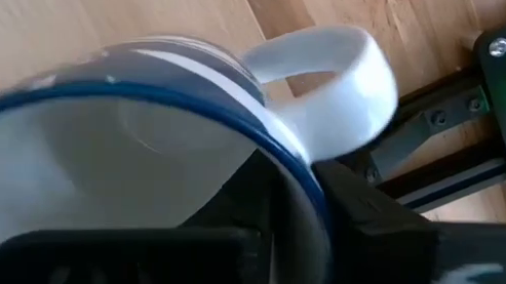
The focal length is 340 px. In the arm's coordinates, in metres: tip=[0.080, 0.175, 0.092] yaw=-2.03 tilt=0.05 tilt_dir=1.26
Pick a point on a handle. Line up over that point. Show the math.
Handle: at (336, 118)
Spot straight below the gripper: (291, 160)
Error right in the picture ≈ 0.011 m
Error up in the picture ≈ 0.018 m
Picture right, in the arm's axes = (cos(yaw), sin(yaw)) = (cos(-2.03), sin(-2.03)) = (-0.443, -0.896)
Picture up, in the arm's axes = (-sin(yaw), cos(yaw)) = (0.896, -0.443)
Move = error right × picture right + error up × picture up = 0.011 × (-0.443, -0.896) + 0.018 × (0.896, -0.443) = (0.011, -0.018) m
New position = tip + move = (0.080, 0.175) + (0.011, -0.018) = (0.091, 0.157) m
Distance to move = √(0.011² + (-0.018)²) = 0.021 m
Lined up before the move (within 0.02 m)? 0.021 ≥ 0.02, so no
